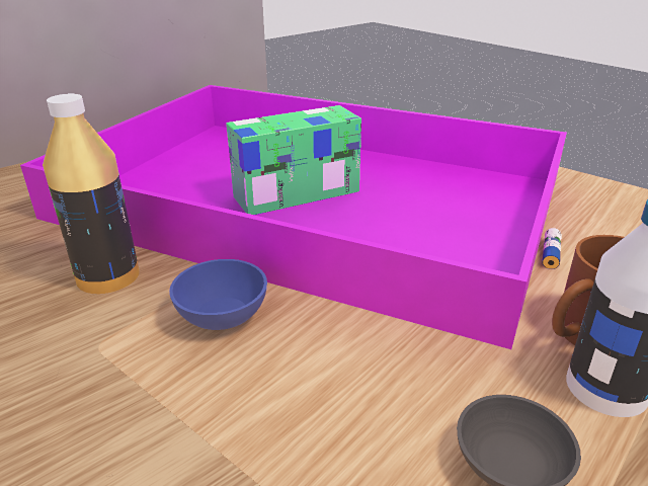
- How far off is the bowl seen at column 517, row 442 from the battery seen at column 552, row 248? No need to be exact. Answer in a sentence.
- The bowl seen at column 517, row 442 lies at a distance from the battery seen at column 552, row 248 of about 28 centimeters.
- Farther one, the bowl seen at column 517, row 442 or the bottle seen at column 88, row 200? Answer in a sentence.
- In terms of distance to the camera, between the bowl seen at column 517, row 442 and the bottle seen at column 88, row 200 the larger belongs to the bottle.
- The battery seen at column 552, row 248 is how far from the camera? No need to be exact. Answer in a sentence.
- The image puts the battery seen at column 552, row 248 at a depth of 62 centimeters.
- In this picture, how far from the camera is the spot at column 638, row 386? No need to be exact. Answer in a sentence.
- The spot at column 638, row 386 is at a depth of 42 centimeters.
